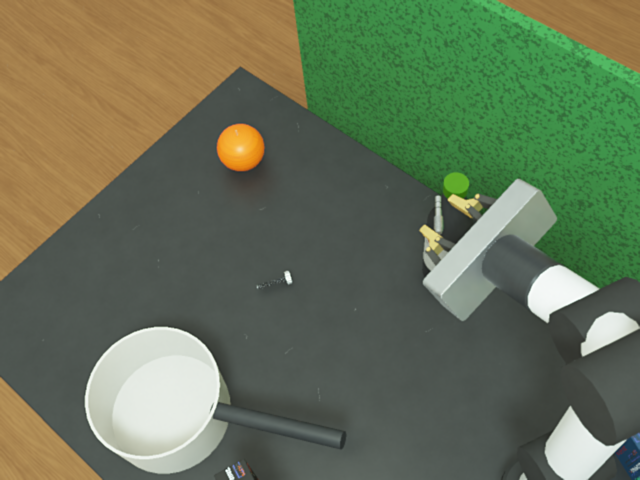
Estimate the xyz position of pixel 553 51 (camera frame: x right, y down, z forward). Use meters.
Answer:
(0.312, -0.252, 1.016)

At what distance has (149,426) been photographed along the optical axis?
102.5cm

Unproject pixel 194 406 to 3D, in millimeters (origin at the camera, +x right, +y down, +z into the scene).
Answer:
(-171, 227, 1034)

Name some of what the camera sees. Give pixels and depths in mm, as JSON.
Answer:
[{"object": "pot", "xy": [173, 403], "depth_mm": 1038}]

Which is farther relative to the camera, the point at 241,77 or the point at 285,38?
the point at 285,38

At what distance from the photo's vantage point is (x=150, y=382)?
1.05 m

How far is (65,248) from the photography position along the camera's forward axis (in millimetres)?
1174

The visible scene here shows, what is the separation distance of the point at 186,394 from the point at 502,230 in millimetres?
515

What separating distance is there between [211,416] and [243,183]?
1.353 feet

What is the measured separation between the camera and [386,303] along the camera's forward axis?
1.09 m

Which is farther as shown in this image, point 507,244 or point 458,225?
point 458,225

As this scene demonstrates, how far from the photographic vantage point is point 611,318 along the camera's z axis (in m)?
0.63

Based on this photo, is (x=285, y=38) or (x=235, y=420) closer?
(x=235, y=420)

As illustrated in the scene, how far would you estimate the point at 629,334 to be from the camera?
0.58 m

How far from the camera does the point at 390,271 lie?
1.12 metres

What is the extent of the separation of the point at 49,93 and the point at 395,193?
1627 millimetres

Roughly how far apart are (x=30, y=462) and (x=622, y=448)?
1441mm

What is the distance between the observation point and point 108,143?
7.563 feet
